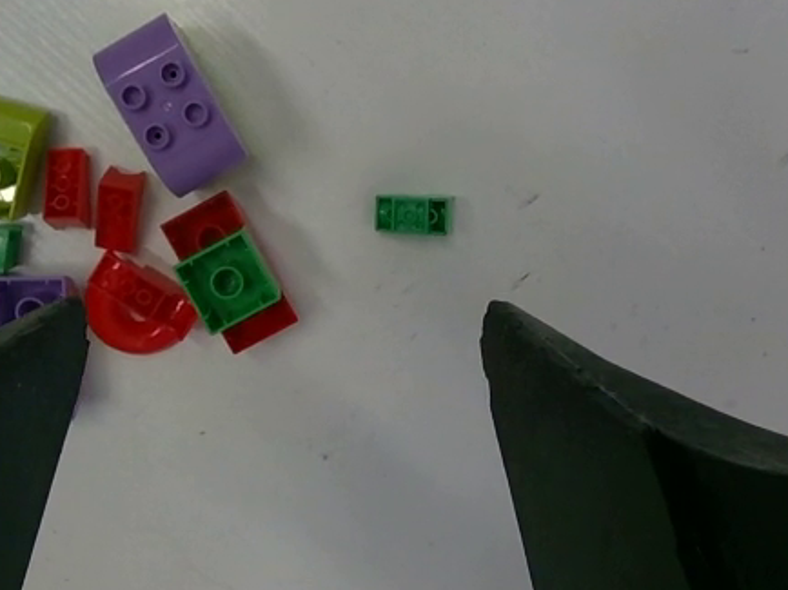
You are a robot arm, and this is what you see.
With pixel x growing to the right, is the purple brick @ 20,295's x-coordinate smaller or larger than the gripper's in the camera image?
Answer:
Smaller.
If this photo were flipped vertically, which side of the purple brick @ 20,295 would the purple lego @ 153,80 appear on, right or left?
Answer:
Right.
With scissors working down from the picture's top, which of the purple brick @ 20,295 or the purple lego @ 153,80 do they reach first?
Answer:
The purple lego.
